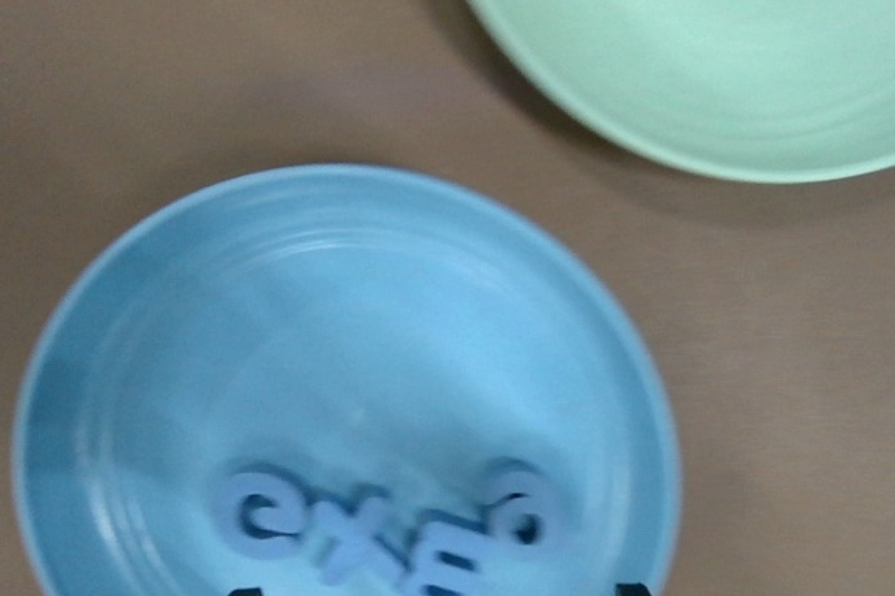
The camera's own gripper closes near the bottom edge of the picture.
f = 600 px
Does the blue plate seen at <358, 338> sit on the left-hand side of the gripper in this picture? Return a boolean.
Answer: True
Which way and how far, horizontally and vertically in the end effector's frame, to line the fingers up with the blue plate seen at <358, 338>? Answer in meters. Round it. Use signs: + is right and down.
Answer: (-0.03, -0.07)
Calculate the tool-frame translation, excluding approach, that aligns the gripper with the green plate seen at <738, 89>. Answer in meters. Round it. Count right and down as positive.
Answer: (0.09, -0.15)
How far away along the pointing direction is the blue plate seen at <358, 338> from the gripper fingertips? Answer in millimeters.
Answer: 49
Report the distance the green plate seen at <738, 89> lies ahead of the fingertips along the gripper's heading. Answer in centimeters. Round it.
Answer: 4
